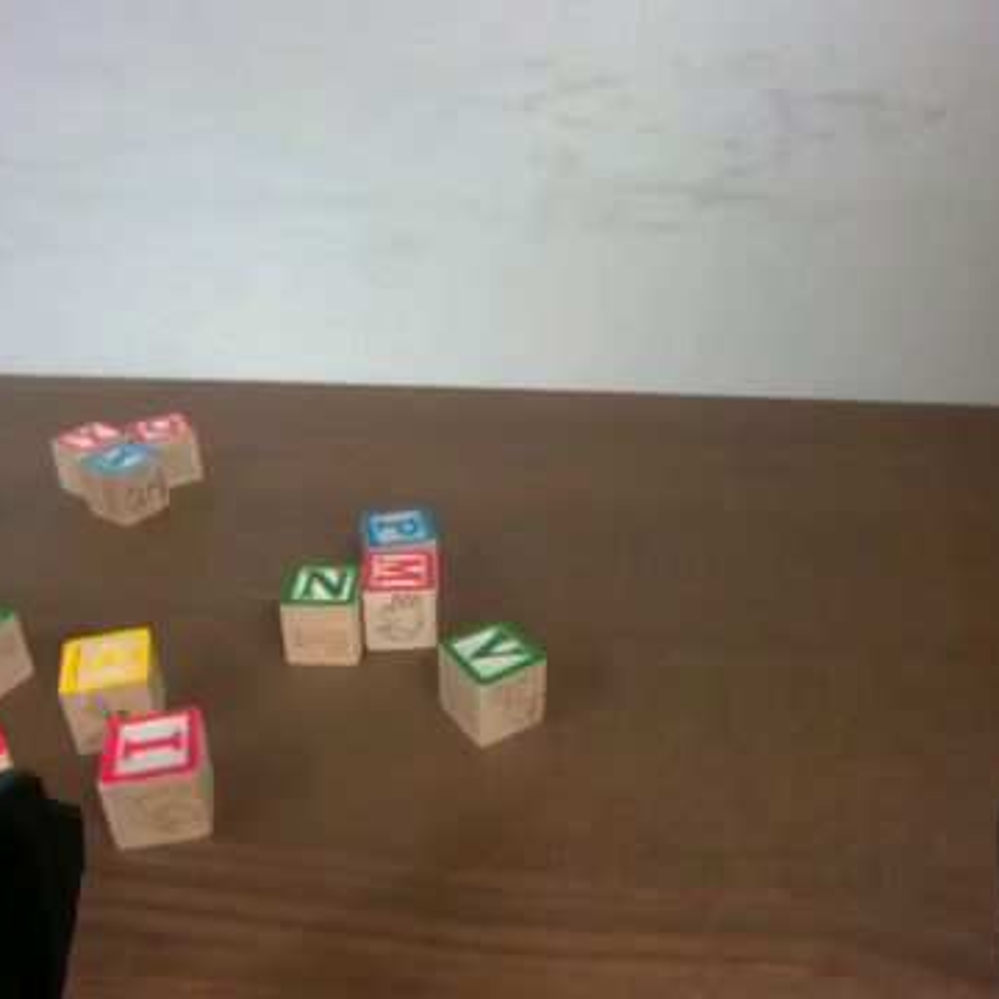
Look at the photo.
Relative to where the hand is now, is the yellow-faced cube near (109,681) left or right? left
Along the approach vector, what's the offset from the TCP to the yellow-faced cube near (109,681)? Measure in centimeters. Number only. 18.9
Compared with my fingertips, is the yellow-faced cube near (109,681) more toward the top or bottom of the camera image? top
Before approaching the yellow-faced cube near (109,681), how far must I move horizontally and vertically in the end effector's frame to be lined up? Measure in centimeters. left: 13.8, down: 12.0
